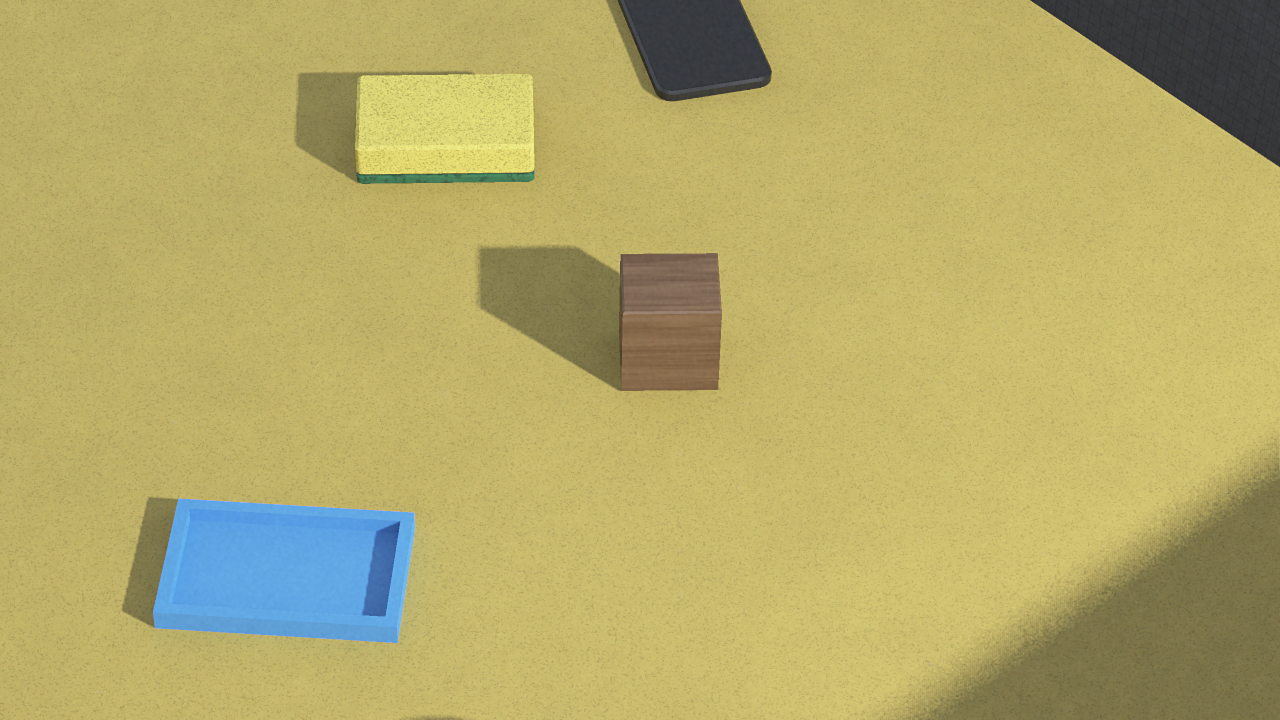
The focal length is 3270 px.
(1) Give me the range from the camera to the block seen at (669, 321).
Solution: 1.67m, roughly.
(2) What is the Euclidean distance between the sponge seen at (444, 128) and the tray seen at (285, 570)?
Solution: Looks like 0.31m.
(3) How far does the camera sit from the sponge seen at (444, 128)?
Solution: It's 1.81m away.
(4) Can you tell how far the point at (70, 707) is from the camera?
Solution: About 1.55m from the camera.
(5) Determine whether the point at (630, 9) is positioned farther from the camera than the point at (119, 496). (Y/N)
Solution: Y
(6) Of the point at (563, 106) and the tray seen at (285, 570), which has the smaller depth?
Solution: The tray seen at (285, 570) sits closer.
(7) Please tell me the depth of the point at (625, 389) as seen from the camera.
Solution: Looks like 1.70m.
